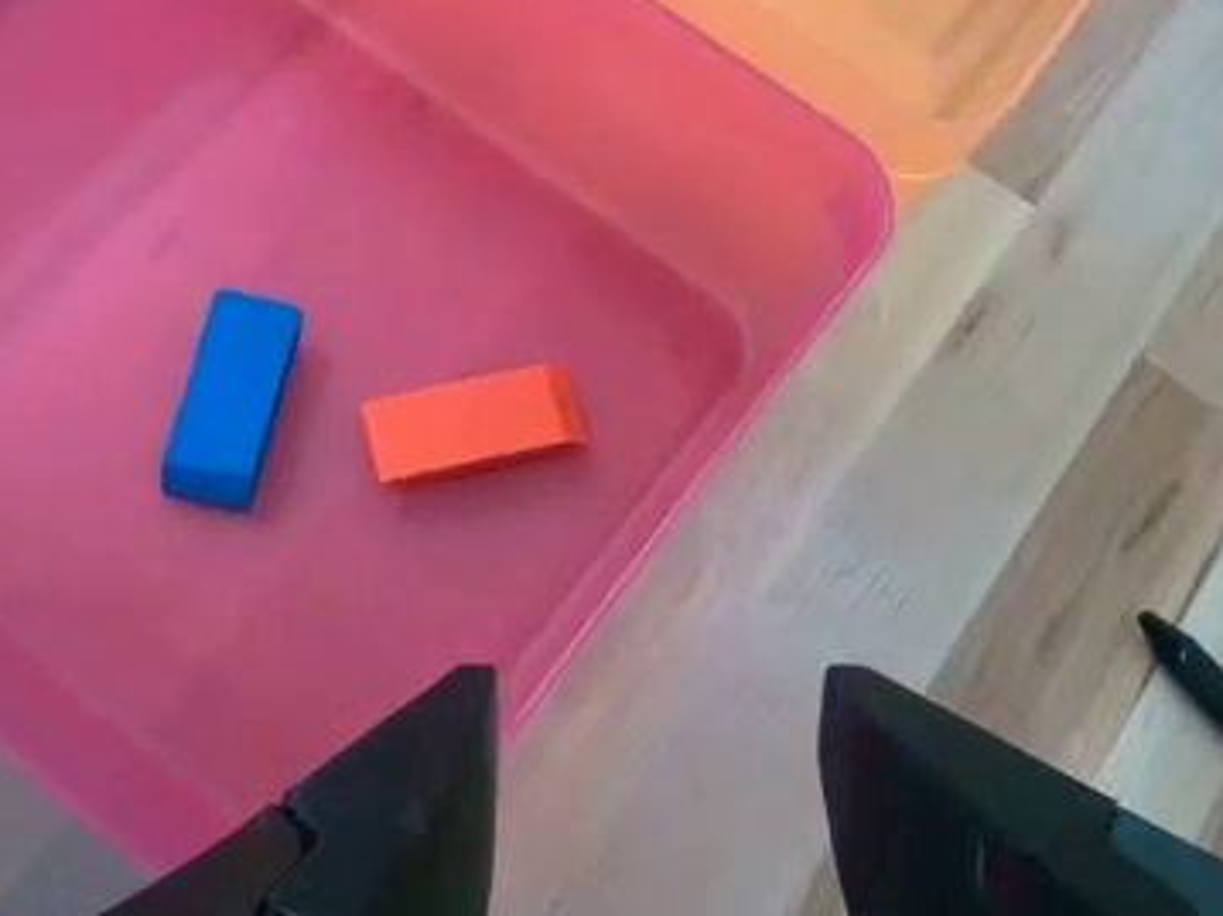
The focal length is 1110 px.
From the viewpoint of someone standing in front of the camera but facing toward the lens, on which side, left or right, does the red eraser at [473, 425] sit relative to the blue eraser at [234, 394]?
left
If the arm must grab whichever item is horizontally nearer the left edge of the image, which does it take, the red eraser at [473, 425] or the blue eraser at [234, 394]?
the blue eraser
